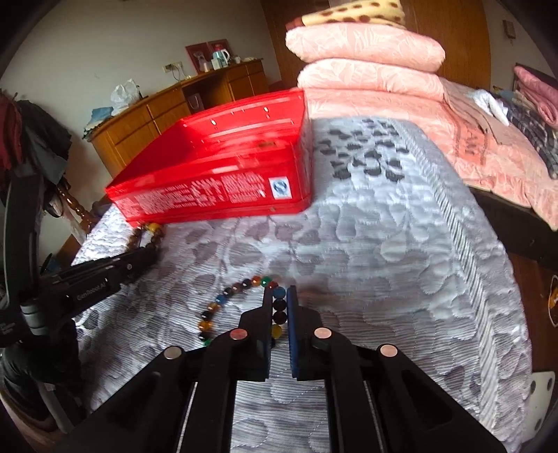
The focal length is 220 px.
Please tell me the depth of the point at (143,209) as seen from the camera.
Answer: The camera is 21.2 cm from the point at (143,209).
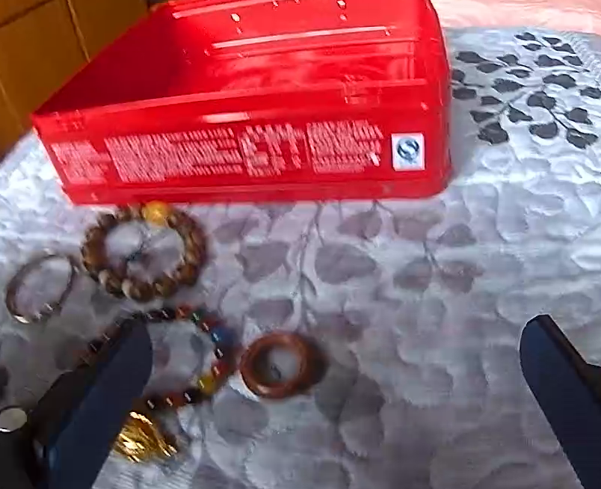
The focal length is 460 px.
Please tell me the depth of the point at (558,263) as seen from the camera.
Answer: The camera is 18.6 cm from the point at (558,263).
